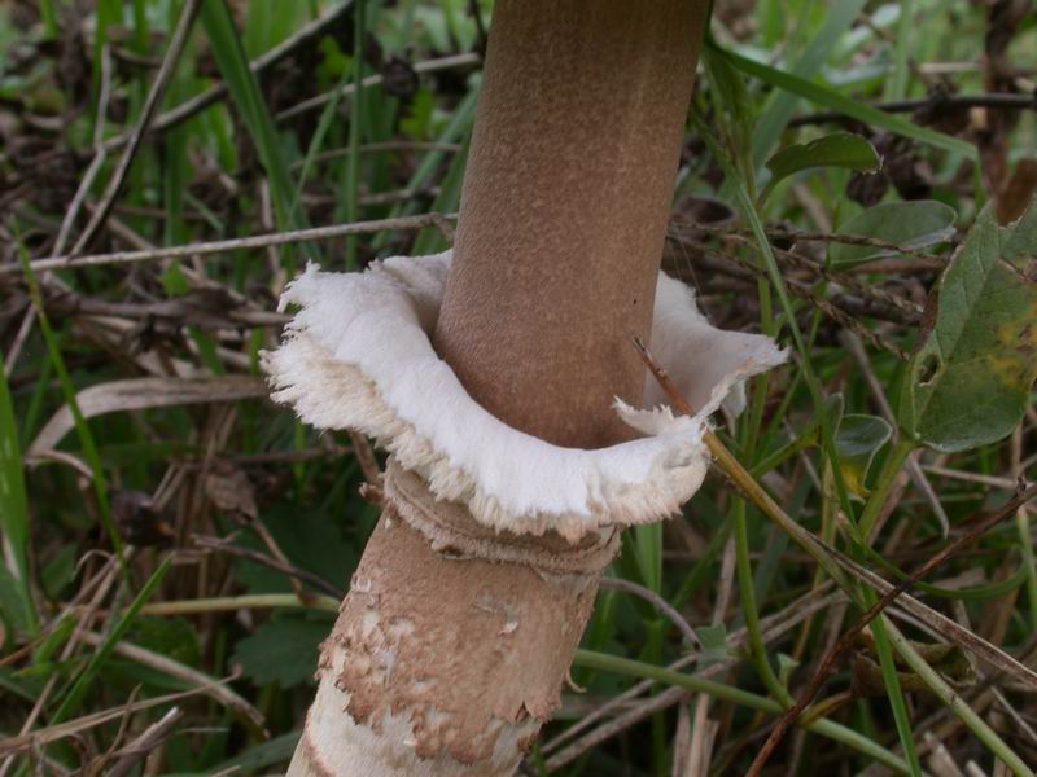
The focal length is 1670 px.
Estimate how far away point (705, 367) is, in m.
0.13
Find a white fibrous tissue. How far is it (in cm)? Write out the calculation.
Pixel: (471, 446)
Endpoints: (268, 352), (704, 446)
Apparent size = √((704 - 268)² + (446 - 352)²) = 446 px
Actual size ≈ 3.2 cm
Distance from the camera = focal length × actual size / apparent size = 1670 × 3.2 / 446 = 12.0 cm
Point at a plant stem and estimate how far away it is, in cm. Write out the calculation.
Pixel: (753, 610)
Endpoints: (735, 499), (782, 706)
Apparent size = √((782 - 735)² + (706 - 499)²) = 212 px
Actual size ≈ 1.8 cm
Distance from the camera = focal length × actual size / apparent size = 1670 × 1.8 / 212 = 14.2 cm
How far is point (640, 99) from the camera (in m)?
0.12
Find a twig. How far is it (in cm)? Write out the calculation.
Pixel: (812, 237)
Endpoints: (672, 222), (944, 260)
Apparent size = √((944 - 672)² + (260 - 222)²) = 275 px
Actual size ≈ 2.3 cm
Distance from the camera = focal length × actual size / apparent size = 1670 × 2.3 / 275 = 14.0 cm
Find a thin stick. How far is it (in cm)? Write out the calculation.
Pixel: (233, 245)
Endpoints: (0, 272), (451, 218)
Apparent size = √((451 - 0)² + (272 - 218)²) = 454 px
Actual size ≈ 4.4 cm
Distance from the camera = focal length × actual size / apparent size = 1670 × 4.4 / 454 = 16.2 cm
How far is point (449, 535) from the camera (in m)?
0.12
